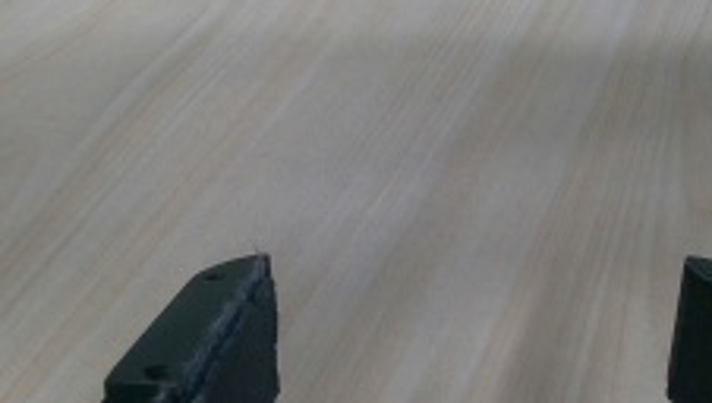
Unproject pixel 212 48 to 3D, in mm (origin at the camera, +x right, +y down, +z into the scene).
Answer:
(-43, -46, 218)

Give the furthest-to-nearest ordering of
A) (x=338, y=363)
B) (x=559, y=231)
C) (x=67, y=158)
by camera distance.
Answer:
1. (x=67, y=158)
2. (x=559, y=231)
3. (x=338, y=363)

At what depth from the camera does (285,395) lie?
14.6 centimetres

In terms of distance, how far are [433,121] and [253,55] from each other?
60 millimetres

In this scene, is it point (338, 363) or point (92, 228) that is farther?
point (92, 228)

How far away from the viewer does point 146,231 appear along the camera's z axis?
0.175 metres

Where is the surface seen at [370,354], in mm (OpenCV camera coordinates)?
(3, 34, 151)

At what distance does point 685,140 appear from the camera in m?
0.189

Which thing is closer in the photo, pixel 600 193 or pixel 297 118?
pixel 600 193

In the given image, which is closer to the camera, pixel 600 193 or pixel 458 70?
pixel 600 193

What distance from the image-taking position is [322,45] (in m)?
0.217

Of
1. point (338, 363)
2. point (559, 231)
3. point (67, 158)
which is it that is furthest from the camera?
point (67, 158)

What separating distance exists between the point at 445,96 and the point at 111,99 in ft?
0.314

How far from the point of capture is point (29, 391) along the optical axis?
0.149m

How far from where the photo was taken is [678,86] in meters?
0.202

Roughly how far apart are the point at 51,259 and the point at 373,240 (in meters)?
0.077

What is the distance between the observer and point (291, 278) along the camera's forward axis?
6.49 inches

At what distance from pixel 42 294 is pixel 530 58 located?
0.151m

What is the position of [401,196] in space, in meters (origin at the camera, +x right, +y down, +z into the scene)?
(0.012, -0.001, 0.179)

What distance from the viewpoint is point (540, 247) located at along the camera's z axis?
6.60 inches

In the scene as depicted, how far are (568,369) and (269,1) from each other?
0.500 feet

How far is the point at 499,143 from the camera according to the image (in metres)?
0.190

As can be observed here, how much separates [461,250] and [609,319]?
0.039m
